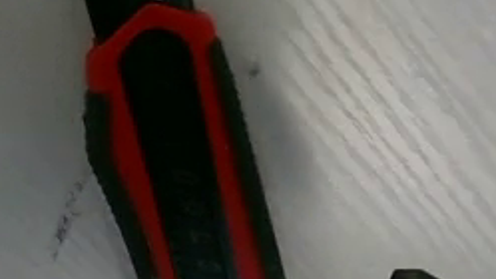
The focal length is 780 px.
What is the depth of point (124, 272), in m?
0.180
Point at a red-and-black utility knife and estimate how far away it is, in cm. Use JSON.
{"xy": [170, 150], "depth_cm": 15.3}
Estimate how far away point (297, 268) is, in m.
0.185
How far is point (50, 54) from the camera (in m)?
0.160
